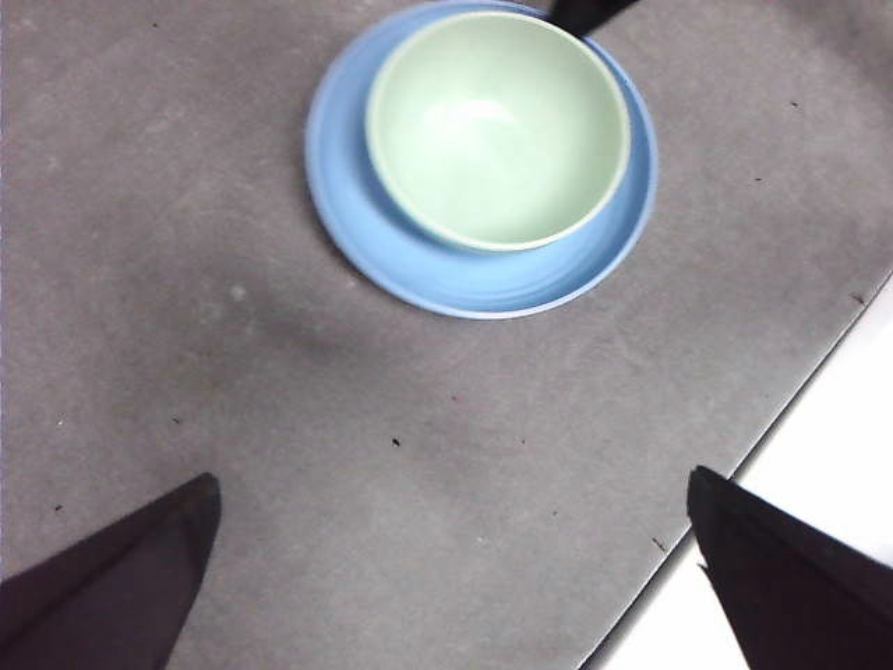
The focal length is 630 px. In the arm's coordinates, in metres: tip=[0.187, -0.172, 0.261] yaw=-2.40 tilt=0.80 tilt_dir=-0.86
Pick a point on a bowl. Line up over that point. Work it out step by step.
Bowl: pixel (496, 126)
Where the gripper would land: (445, 581)
Offset right in the image ~ 0.031 m
Offset up in the image ~ 0.286 m
Image right, in the arm's axes = (cos(yaw), sin(yaw)) = (cos(-2.40), sin(-2.40)) = (-0.737, -0.675)
Image up, in the arm's axes = (-sin(yaw), cos(yaw)) = (0.675, -0.737)
Move = offset right * image right + offset up * image up = 0.031 * (-0.737, -0.675) + 0.286 * (0.675, -0.737) = (0.170, -0.232) m
Goal = tip + move = (0.187, -0.172) + (0.170, -0.232) = (0.357, -0.404) m
Length of the move = sqrt(0.170**2 + (-0.232)**2) = 0.288 m
Lined up before the move (within 0.02 m)? 0.288 >= 0.02, so no
